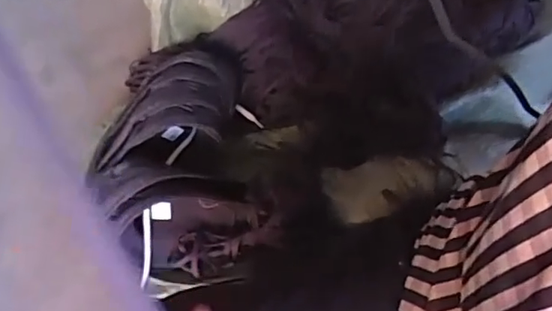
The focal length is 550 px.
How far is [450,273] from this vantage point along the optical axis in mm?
359

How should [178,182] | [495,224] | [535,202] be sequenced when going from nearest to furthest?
[535,202] < [495,224] < [178,182]

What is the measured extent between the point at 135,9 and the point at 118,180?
56.4 centimetres

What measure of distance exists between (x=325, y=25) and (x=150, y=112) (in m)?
0.320

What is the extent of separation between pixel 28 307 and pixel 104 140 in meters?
0.281

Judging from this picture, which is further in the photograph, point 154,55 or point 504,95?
point 154,55

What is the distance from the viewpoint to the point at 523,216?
0.266 m

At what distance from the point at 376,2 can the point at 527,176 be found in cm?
67.3

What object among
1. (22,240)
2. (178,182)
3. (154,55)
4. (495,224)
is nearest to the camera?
(495,224)

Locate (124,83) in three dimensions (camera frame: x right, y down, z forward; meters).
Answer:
(-0.292, -0.140, 1.065)

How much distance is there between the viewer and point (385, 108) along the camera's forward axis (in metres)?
0.874

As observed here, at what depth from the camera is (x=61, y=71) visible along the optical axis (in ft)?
3.508

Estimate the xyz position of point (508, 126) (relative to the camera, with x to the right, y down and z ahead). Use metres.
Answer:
(0.353, -0.044, 0.837)

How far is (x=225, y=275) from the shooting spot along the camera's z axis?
82.5 cm

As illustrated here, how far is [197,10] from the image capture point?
97.7 cm

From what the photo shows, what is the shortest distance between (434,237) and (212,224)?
1.666 ft

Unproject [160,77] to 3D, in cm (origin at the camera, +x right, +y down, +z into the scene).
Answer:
(-18.5, -12.4, 87.8)

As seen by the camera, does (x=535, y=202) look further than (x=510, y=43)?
No

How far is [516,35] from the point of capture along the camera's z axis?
804 millimetres

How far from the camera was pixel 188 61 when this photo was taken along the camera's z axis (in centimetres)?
89.7

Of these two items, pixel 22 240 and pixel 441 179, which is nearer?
pixel 441 179

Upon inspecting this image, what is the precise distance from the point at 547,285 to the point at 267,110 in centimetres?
73.5

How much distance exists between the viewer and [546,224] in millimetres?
253
